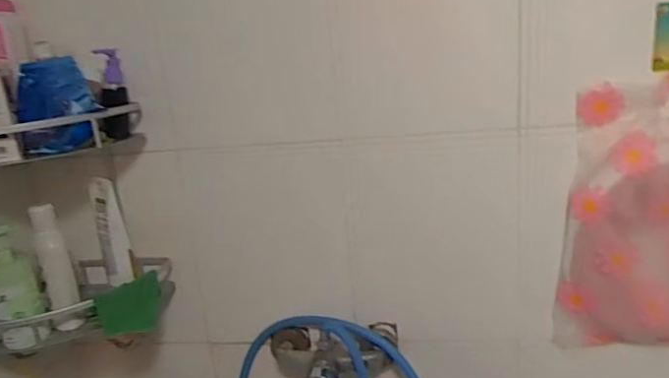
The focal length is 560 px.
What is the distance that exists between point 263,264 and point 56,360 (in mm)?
344

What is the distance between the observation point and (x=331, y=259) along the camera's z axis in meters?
0.895

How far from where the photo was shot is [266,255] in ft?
3.027

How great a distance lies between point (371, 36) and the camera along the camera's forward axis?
31.94 inches

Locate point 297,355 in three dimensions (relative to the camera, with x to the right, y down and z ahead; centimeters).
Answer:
(-5.8, 25.7, 86.1)

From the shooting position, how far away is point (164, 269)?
87.0cm

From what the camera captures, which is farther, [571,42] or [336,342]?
[336,342]

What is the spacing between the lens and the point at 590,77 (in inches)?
29.50

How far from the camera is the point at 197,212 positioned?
2.944ft

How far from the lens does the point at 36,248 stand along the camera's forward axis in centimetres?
74.4

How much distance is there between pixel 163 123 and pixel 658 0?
2.258 feet

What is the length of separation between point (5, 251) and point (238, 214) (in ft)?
1.087

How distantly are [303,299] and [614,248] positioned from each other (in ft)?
1.538

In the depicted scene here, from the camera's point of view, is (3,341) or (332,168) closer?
(3,341)

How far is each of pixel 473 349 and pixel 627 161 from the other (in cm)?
36.2

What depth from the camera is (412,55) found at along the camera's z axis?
81.4 cm

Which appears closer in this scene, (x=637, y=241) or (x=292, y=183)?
(x=637, y=241)

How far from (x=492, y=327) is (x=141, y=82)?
25.30 inches

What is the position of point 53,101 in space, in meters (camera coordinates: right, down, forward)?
(-0.367, -0.113, 0.736)

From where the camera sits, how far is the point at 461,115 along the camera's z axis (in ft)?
2.678

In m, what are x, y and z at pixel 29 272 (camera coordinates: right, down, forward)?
(-0.411, 0.112, 0.754)
